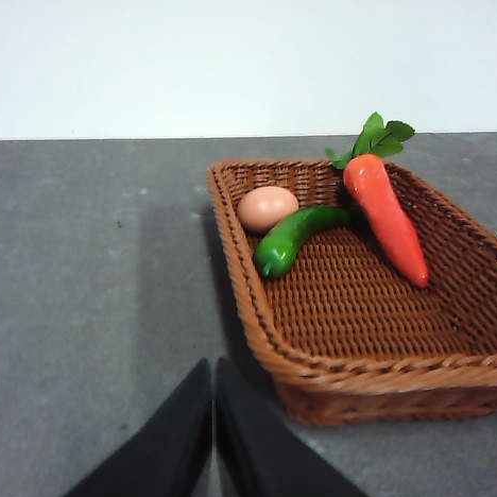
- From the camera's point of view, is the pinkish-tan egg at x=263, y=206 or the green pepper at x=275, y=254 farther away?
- The pinkish-tan egg
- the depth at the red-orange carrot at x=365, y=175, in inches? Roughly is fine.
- 17 in
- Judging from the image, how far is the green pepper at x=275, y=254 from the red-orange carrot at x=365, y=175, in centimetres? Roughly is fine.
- 13 cm
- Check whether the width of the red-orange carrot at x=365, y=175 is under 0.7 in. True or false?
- False
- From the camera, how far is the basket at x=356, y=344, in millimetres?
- 314 mm
